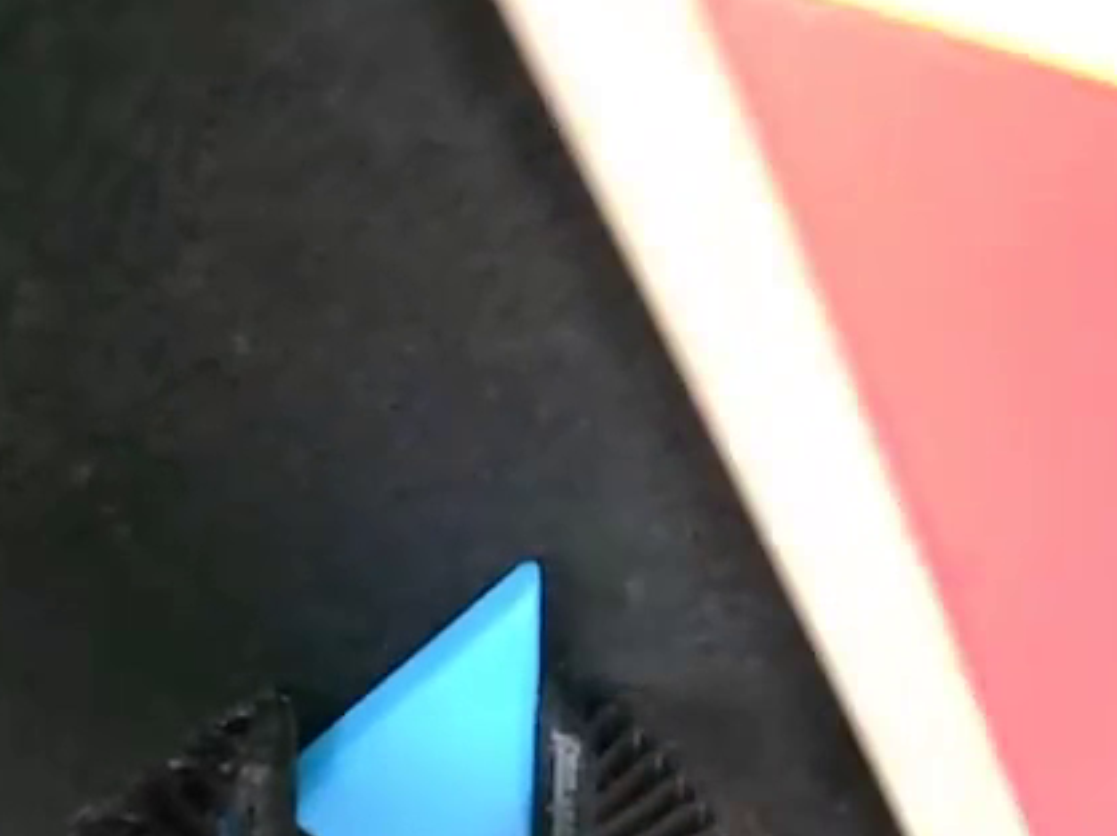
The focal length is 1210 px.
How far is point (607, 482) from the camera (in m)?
0.11
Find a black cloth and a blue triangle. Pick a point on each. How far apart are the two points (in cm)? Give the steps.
Black cloth: pixel (94, 335), depth ≈ 10.0 cm
Blue triangle: pixel (415, 786), depth ≈ 11.7 cm
Offset across the image ≈ 4.8 cm
Depth offset = 11.7 - 10.0 = 1.7 cm
Total distance = sqrt(offset across the image^2 + depth offset^2) = sqrt(4.8^2 + 1.7^2) = 5.1 cm
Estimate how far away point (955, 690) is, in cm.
11.2
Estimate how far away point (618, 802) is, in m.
0.11
